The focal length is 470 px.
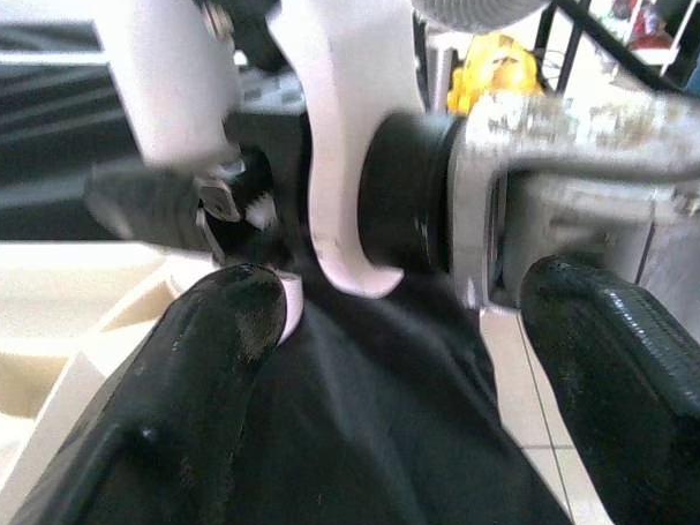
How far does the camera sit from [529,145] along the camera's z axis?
92mm

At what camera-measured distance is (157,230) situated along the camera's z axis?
11.8 cm

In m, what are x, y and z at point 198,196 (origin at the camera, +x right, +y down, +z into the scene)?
(-0.034, -0.015, 0.106)

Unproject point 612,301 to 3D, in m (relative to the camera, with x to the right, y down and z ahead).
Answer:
(0.039, 0.006, 0.069)

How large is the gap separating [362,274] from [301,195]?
0.025 metres

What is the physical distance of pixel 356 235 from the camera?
0.110 m

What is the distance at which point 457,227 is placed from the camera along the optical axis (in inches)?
3.99

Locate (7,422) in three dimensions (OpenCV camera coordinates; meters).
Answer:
(-0.136, 0.064, 0.189)

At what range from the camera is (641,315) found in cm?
6.5

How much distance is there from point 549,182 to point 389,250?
3.7 centimetres

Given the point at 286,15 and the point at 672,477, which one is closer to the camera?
the point at 672,477

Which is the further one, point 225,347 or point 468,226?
point 468,226

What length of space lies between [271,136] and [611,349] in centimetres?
7.7

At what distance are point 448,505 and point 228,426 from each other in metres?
0.132

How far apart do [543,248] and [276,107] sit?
0.212 feet

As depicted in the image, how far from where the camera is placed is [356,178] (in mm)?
104

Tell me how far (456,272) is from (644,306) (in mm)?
45

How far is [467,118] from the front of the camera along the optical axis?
0.102 metres

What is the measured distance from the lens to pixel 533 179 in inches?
3.73

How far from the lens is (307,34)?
8.6 centimetres
